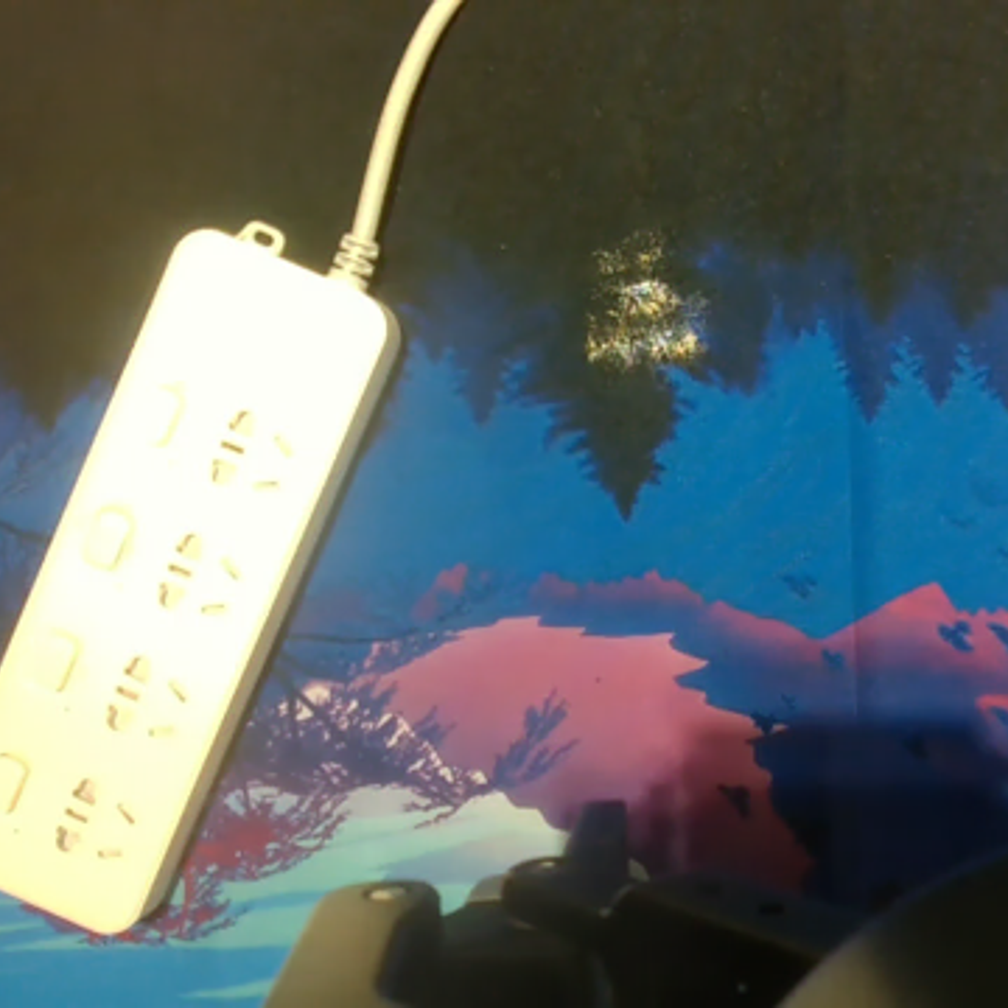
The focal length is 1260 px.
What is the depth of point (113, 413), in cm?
39.9
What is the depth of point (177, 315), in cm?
39.7
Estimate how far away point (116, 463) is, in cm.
39.9
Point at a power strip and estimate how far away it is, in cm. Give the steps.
Position in the image: (222, 452)
Edge pixels: (33, 903), (299, 271)
Size in the image = √((299 - 33)² + (903 - 271)²) = 686 px
True size ≈ 21.6 cm
Distance from the camera = focal length × true size / size in the image = 1260 × 21.6 / 686 = 39.7 cm
